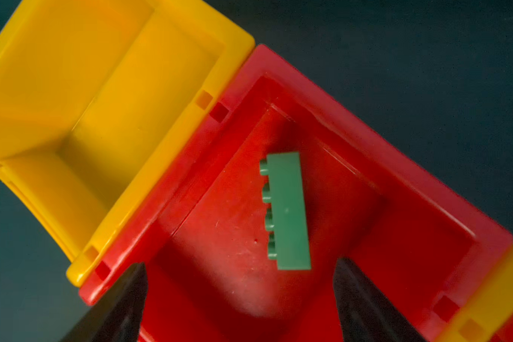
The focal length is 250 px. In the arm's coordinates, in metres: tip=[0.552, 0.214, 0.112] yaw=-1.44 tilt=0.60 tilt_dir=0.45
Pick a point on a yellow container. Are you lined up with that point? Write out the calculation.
Yellow container: pixel (107, 67)
Spot straight below the gripper: (251, 222)
Offset right in the picture ~ -0.109 m
Offset up in the picture ~ 0.109 m
Picture right, in the arm's axes = (cos(yaw), sin(yaw)) = (cos(-1.44), sin(-1.44)) = (0.130, -0.991)
Picture up, in the arm's axes = (-sin(yaw), cos(yaw)) = (0.991, 0.130)
Move = offset right * picture right + offset up * picture up = -0.109 * (0.130, -0.991) + 0.109 * (0.991, 0.130) = (0.094, 0.122) m
New position = tip + move = (0.552, 0.214) + (0.094, 0.122) = (0.646, 0.336) m
Distance to move = sqrt(0.094**2 + 0.122**2) = 0.154 m
Lined up (within 0.02 m)? 0.154 >= 0.02, so no
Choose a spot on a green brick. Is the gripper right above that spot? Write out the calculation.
Green brick: pixel (285, 219)
Spot straight below the gripper: (251, 222)
Offset right in the picture ~ 0.024 m
Offset up in the picture ~ 0.011 m
Picture right, in the arm's axes = (cos(yaw), sin(yaw)) = (cos(-1.44), sin(-1.44)) = (0.130, -0.991)
Picture up, in the arm's axes = (-sin(yaw), cos(yaw)) = (0.991, 0.130)
Move = offset right * picture right + offset up * picture up = 0.024 * (0.130, -0.991) + 0.011 * (0.991, 0.130) = (0.014, -0.022) m
New position = tip + move = (0.552, 0.214) + (0.014, -0.022) = (0.566, 0.192) m
Distance to move = sqrt(0.014**2 + (-0.022)**2) = 0.026 m
Lined up (within 0.02 m)? 0.026 >= 0.02, so no
